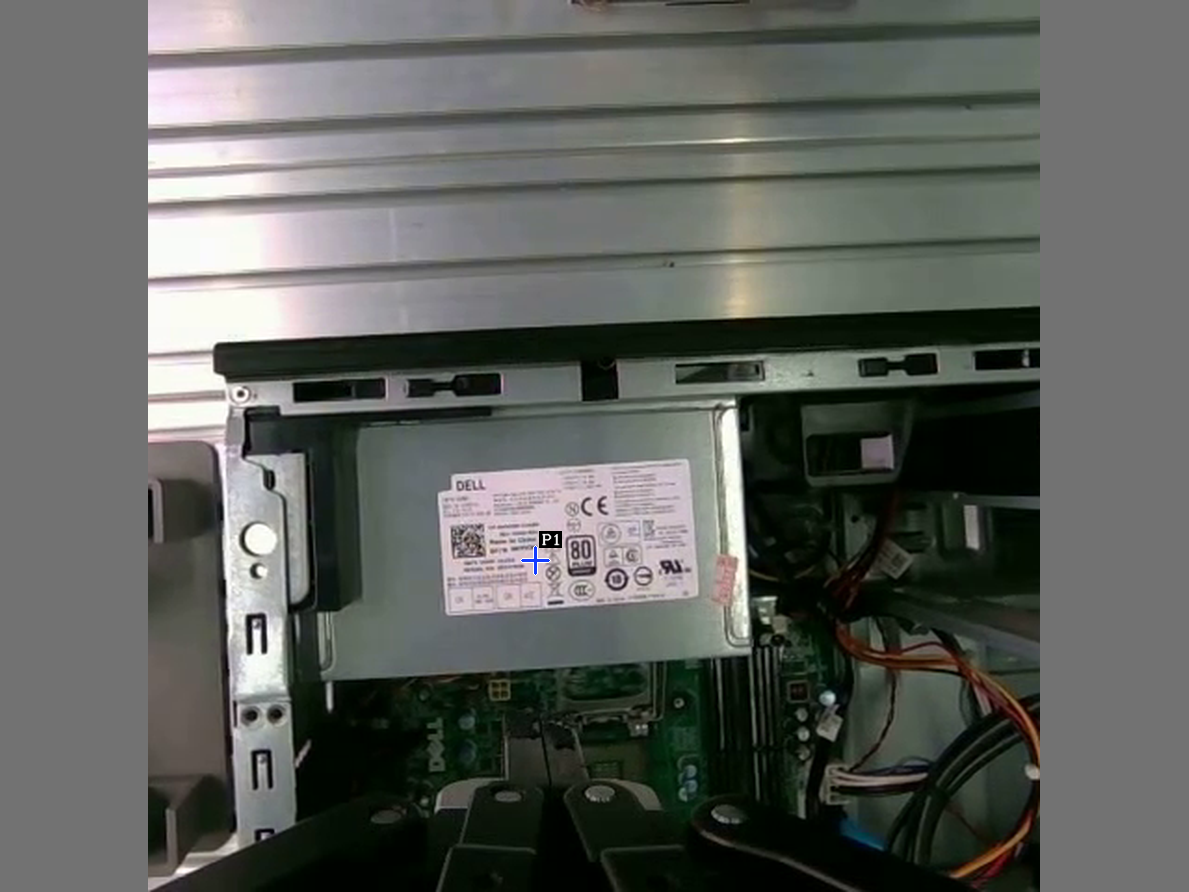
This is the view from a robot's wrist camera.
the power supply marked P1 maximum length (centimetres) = 15.0
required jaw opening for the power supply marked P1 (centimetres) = 9.0
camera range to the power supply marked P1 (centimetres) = 22.2
